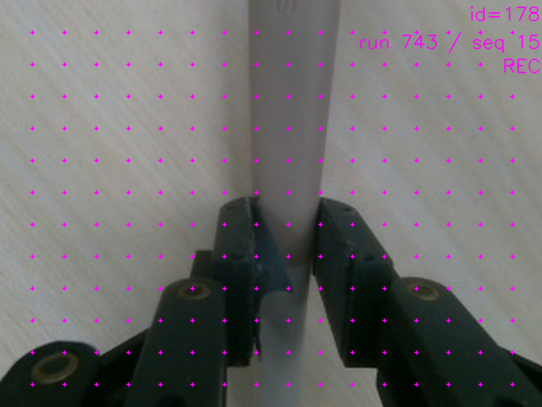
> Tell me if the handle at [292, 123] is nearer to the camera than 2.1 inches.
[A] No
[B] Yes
[A] No
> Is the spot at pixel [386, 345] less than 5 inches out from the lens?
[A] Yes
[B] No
[A] Yes
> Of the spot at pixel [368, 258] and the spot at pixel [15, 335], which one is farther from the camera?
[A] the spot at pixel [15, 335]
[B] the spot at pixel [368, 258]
[A] the spot at pixel [15, 335]
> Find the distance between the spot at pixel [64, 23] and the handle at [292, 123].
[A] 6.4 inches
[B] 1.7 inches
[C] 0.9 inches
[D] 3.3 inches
[D] 3.3 inches
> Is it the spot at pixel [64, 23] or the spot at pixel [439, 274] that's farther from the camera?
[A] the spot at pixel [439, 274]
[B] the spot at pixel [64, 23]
[A] the spot at pixel [439, 274]
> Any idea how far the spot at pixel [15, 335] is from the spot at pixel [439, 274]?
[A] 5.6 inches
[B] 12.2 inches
[A] 5.6 inches
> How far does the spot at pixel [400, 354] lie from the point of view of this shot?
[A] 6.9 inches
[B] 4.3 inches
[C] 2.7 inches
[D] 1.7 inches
[C] 2.7 inches
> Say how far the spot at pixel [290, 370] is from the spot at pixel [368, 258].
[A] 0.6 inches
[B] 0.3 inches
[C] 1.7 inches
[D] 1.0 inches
[C] 1.7 inches
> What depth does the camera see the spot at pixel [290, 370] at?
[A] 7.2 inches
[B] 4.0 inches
[B] 4.0 inches
